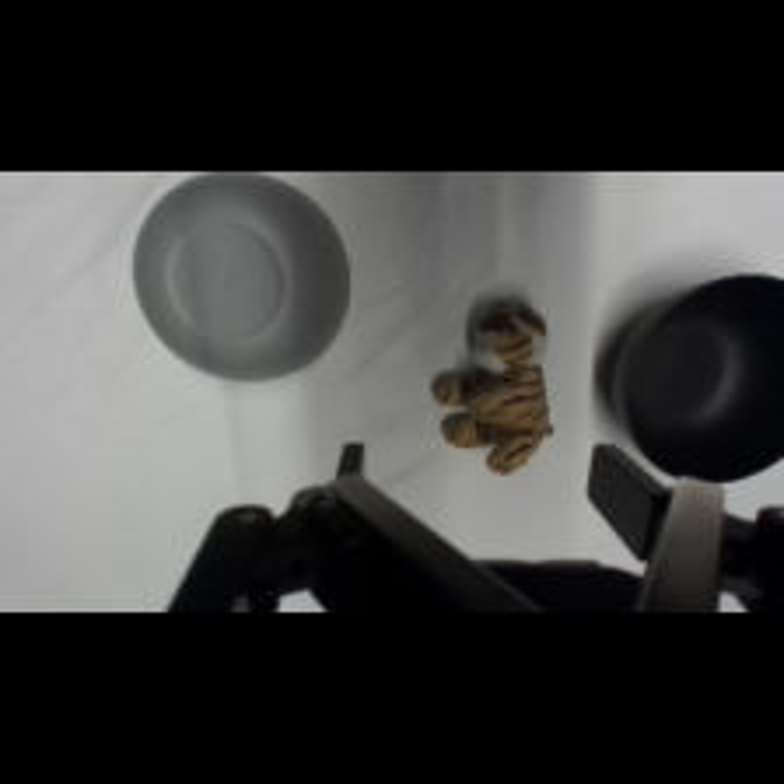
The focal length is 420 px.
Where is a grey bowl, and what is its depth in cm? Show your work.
Position in the image: (239, 274)
Edge pixels: (134, 278), (348, 278)
Size in pixels = 348 - 134 = 214 px
Physical size: about 15.9 cm
Depth = focal length * physical size / size in pixels = 420 * 15.9 / 214 = 31.2 cm
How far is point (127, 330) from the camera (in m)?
0.369
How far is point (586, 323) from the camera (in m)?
0.394
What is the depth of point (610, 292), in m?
0.389
